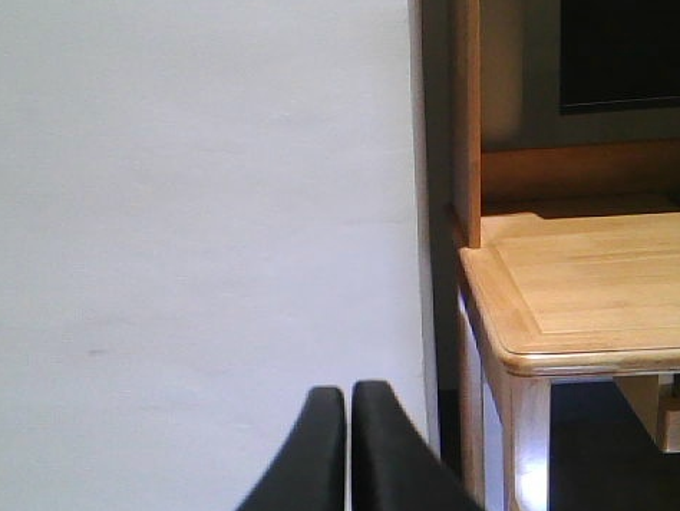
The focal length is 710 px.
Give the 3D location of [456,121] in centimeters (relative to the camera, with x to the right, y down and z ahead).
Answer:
(15.3, -17.5, 93.0)

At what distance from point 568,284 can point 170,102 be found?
500 mm

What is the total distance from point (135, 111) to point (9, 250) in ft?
0.83

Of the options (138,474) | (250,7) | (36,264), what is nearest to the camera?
(250,7)

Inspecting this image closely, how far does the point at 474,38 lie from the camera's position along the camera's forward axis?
825 millimetres

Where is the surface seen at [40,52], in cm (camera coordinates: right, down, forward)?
(-34.7, -23.6, 83.6)

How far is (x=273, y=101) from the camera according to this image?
0.84 meters

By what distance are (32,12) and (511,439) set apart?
69.7 cm

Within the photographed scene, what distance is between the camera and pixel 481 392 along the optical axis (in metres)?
1.02

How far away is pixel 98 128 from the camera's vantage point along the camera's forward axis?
861 millimetres

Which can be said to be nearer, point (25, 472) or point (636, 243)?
point (636, 243)

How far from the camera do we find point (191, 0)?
81.0 cm

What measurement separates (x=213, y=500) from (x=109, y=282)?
35.4 cm

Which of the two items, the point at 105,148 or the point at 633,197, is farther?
the point at 633,197

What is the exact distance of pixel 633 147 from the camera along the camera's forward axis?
3.433ft

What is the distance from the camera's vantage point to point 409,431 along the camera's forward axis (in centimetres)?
10.1

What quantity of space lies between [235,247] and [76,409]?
0.33m

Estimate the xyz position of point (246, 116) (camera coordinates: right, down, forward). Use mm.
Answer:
(-111, -165, 849)

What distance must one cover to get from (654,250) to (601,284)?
0.432 ft

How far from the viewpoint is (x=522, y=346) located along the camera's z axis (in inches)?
24.90

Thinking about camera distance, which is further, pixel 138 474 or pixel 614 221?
pixel 138 474

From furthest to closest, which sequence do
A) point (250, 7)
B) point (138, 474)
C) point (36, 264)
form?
point (138, 474), point (36, 264), point (250, 7)

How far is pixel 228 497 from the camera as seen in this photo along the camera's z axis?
1.03 metres
